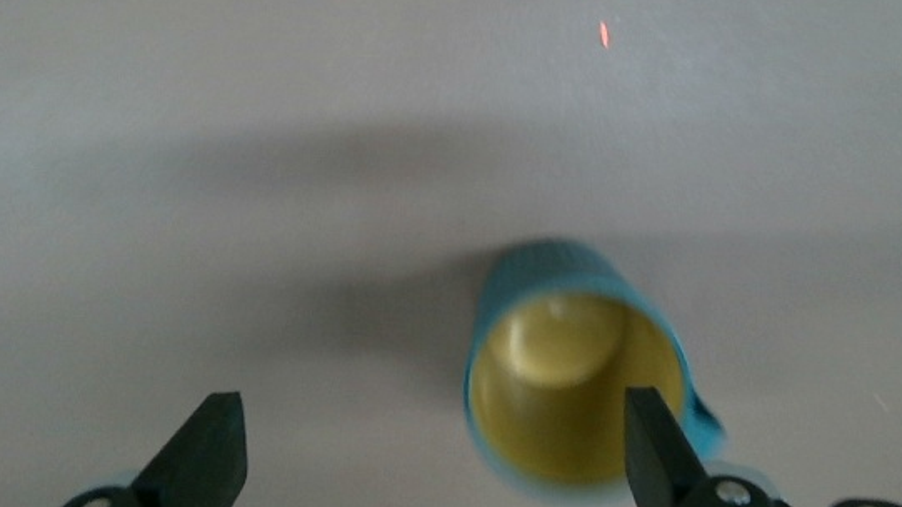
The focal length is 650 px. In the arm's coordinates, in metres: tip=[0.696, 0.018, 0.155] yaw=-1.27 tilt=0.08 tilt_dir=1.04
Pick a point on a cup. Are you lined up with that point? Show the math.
Cup: at (567, 334)
Where the gripper would land: (470, 267)
Error right in the image ≈ 0.047 m
Error up in the image ≈ -0.033 m
Image right, in the arm's axes = (cos(yaw), sin(yaw)) = (cos(-1.27), sin(-1.27)) = (0.296, -0.955)
Image up, in the arm's axes = (-sin(yaw), cos(yaw)) = (0.955, 0.296)
Move = error right × image right + error up × image up = 0.047 × (0.296, -0.955) + (-0.033) × (0.955, 0.296) = (-0.018, -0.055) m
Target = tip + move = (0.696, 0.018) + (-0.018, -0.055) = (0.678, -0.037) m
Distance to move = √((-0.018)² + (-0.055)²) = 0.058 m
Lined up (within 0.02 m)? 0.058 ≥ 0.02, so no
